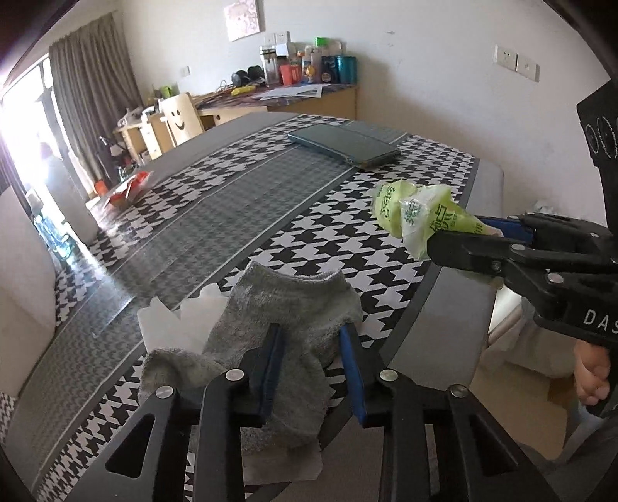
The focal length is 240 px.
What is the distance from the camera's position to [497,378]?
64.4 centimetres

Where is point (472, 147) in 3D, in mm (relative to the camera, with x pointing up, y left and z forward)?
(506, -669, 723)

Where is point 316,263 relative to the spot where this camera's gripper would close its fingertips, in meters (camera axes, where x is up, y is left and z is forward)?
(0.039, -0.004, 0.037)

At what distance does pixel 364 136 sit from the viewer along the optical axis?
29.0cm

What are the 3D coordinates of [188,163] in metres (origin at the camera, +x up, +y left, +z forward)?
(0.170, 0.198, 0.322)

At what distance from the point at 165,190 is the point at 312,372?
302mm

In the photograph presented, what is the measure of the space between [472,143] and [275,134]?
85.9 cm

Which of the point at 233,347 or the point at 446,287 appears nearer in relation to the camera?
the point at 233,347

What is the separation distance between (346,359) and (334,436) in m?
0.045

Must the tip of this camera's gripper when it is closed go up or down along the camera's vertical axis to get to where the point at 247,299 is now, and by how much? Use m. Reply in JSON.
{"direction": "up", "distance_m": 0.019}

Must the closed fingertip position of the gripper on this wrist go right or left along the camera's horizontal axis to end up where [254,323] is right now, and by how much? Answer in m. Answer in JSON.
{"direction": "left", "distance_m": 0.028}

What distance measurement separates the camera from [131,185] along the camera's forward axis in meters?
0.257

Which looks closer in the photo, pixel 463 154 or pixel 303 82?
pixel 463 154

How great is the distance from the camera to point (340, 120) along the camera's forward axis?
388 mm

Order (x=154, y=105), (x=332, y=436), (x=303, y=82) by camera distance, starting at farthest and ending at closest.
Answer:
(x=154, y=105) > (x=303, y=82) > (x=332, y=436)

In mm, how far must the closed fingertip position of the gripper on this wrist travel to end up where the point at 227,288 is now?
68

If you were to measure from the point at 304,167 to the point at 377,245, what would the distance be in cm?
14.6

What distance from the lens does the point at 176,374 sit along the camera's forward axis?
0.098 metres

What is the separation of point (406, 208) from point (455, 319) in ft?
0.259

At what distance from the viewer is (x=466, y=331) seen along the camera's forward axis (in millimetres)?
123

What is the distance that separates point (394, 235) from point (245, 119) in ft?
1.690

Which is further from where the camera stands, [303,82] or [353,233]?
[303,82]

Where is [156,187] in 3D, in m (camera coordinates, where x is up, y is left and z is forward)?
(0.122, 0.230, 0.285)

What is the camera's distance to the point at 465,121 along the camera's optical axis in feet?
2.185

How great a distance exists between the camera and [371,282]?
154 millimetres

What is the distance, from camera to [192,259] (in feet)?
0.593

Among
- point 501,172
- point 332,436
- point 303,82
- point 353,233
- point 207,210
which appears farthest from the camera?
point 303,82
